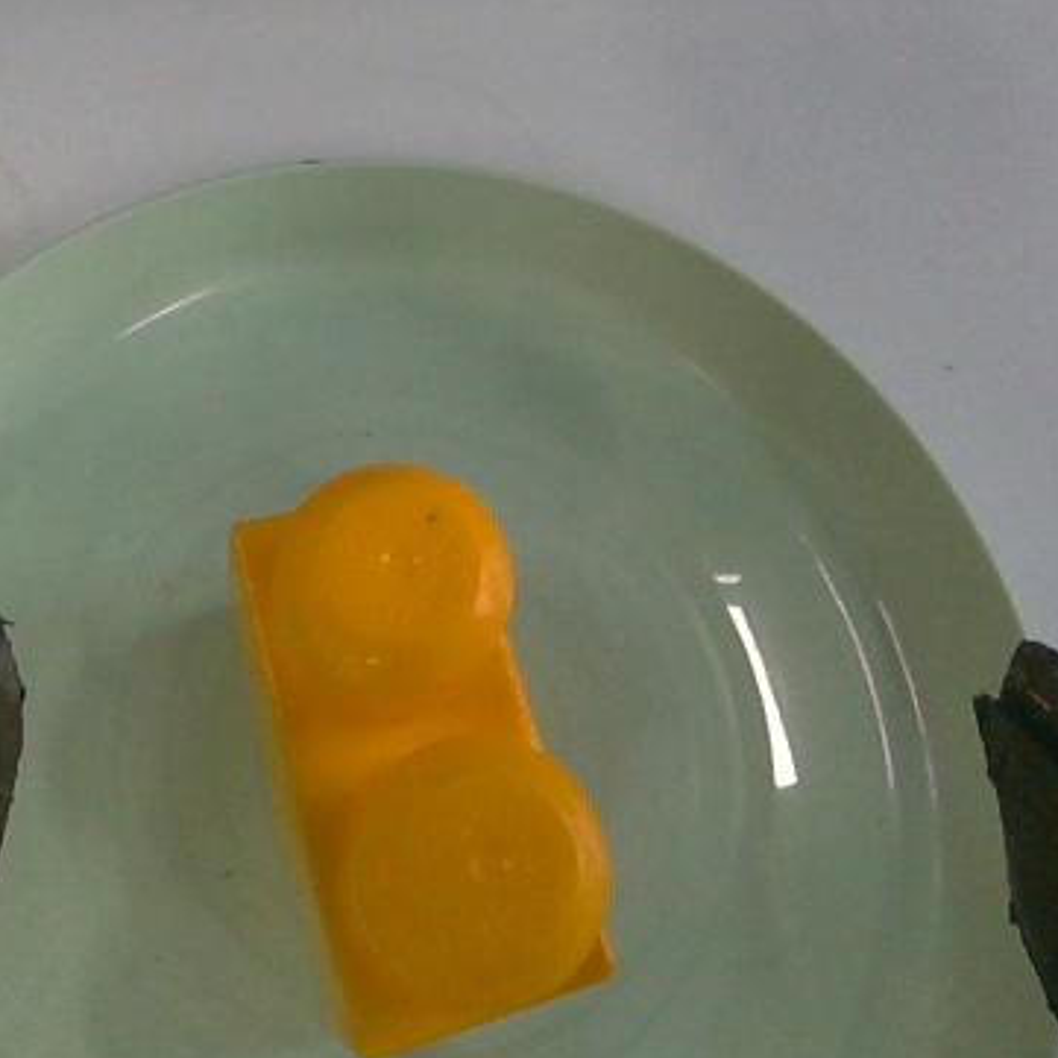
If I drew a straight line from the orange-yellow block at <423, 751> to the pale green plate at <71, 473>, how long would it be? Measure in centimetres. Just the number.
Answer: 8.3
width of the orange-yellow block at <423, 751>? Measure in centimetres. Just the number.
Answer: 2.8
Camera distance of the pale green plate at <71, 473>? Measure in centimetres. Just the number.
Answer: 18.4
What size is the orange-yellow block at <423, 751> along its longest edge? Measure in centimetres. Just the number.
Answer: 5.6
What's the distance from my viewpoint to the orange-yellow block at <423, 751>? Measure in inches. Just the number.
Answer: 5.0
